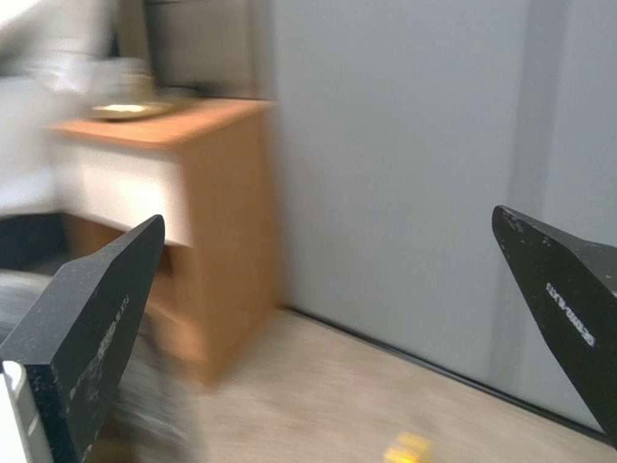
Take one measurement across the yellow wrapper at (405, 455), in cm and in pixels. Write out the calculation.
Physical size ≈ 8.8 cm
Opposite edges: (384, 455), (430, 455)
Size in the image = 430 - 384 = 46 px
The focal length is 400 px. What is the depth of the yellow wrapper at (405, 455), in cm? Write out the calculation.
Distance from the camera = focal length * physical size / size in the image = 400 * 8.8 / 46 = 76.5 cm
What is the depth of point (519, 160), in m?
0.63
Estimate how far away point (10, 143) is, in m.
0.79
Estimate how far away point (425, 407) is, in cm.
80.5
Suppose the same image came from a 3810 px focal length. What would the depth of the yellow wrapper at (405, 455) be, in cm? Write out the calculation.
Distance from the camera = focal length * physical size / size in the image = 3810 * 8.8 / 46 = 728.9 cm
